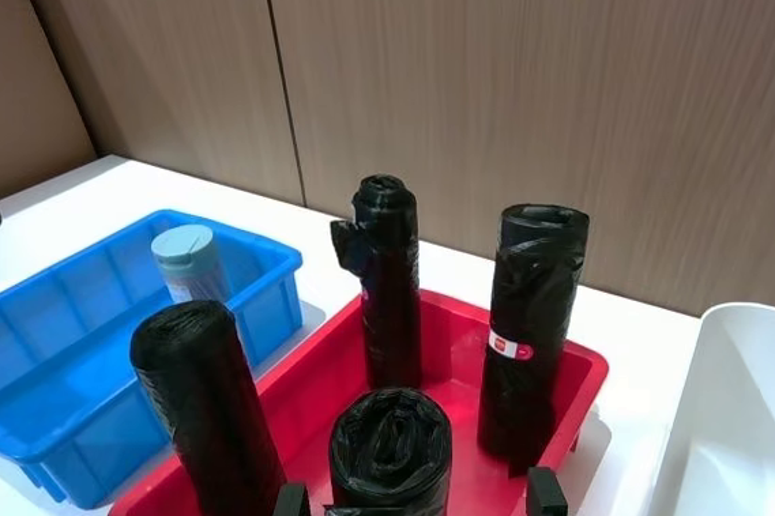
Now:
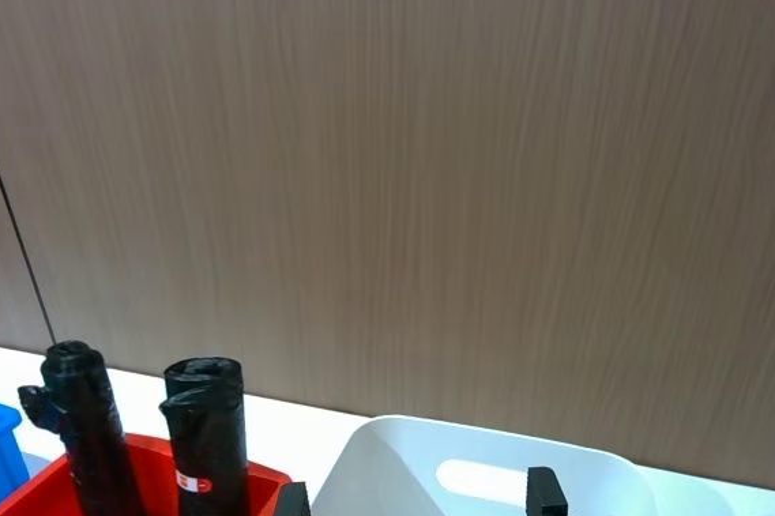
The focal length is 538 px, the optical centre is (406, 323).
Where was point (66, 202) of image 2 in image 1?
[335, 31]
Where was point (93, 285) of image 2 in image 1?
[350, 129]
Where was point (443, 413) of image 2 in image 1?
hidden
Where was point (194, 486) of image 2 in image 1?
[511, 352]
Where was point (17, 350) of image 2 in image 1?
[265, 196]
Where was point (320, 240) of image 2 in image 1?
[643, 79]
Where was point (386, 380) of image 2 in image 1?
[678, 264]
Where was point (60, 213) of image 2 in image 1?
[328, 44]
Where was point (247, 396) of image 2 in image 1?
hidden
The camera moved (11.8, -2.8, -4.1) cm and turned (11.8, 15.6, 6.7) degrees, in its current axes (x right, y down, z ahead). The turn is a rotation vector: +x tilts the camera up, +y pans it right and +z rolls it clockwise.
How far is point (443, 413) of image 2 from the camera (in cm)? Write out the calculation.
Same point in image 1: hidden, so can't triangulate
Estimated depth ≈ 53.8 cm
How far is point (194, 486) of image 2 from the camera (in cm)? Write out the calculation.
Same point in image 1: (511, 352)
Lens distortion: small
Without the rotation = (511, 352) rotated by (-11.8, -15.6, -6.7) degrees = (373, 461)
Shift in x = 373 − 194 = 179 px
Pixels from centre = 373 − 406 = -33 px
Depth = (focal length × move right − pixels from centre × move ahead) ÷ shift = (538 × 11.8 − (-33) × (-4.1)) ÷ 179 = (6348.4 − 135.3) ÷ 179 = 6213.1 ÷ 179 = 34.7 cm
